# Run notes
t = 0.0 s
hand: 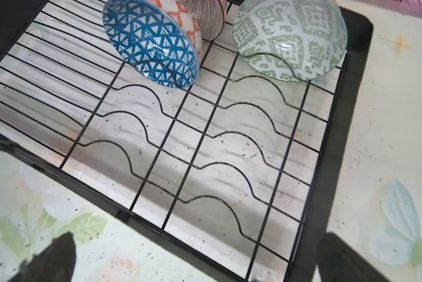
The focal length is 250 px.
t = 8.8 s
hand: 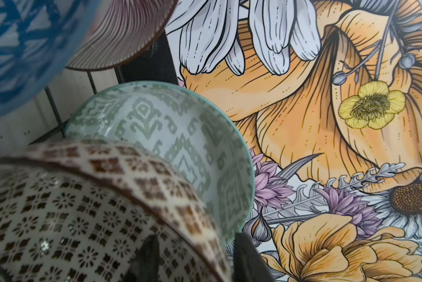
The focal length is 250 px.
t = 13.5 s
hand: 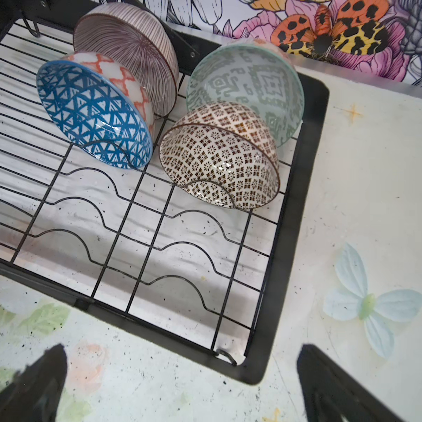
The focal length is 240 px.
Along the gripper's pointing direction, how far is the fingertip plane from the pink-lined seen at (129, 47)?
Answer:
About 26.6 centimeters.
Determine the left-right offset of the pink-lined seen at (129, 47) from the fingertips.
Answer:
Left 5.8 centimeters.
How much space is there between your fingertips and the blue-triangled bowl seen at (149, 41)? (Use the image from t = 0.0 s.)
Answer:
About 25.8 centimeters.
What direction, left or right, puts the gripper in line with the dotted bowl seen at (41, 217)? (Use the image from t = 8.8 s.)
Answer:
Left.
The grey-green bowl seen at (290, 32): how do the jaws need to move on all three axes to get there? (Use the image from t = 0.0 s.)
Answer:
Right 12.1 centimeters, then up 2.5 centimeters, then forward 25.0 centimeters.
